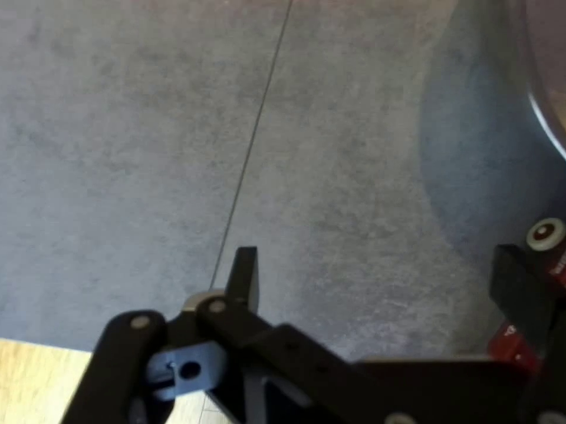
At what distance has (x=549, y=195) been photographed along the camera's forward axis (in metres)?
0.248

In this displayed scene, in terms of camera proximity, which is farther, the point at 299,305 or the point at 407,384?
the point at 299,305

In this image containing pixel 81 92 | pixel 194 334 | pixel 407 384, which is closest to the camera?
pixel 407 384

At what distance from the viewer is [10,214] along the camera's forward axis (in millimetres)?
192

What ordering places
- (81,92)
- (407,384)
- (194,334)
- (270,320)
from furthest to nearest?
(270,320) → (81,92) → (194,334) → (407,384)

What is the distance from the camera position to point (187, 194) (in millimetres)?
207

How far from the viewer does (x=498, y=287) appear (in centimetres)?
15.3

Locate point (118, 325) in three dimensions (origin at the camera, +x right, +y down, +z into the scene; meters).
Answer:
(-0.040, 0.028, 0.107)

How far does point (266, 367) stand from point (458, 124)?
0.189 metres

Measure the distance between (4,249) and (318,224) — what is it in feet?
0.473

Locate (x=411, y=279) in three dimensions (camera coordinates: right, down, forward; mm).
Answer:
(71, 37, 238)

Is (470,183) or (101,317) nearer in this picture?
(101,317)

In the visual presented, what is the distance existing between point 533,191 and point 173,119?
0.663ft

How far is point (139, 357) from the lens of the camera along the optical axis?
0.095 metres

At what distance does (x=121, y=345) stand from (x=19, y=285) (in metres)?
0.127

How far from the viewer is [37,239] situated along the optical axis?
196 mm

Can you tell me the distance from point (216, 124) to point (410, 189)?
107 mm

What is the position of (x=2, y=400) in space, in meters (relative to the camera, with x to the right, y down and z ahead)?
(-0.621, 0.419, 0.971)

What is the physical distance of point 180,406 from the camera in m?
1.068

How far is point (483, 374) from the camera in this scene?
9.0 centimetres

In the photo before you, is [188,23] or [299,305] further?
[299,305]

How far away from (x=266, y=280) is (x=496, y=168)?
0.142 m

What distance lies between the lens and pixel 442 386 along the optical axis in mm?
87
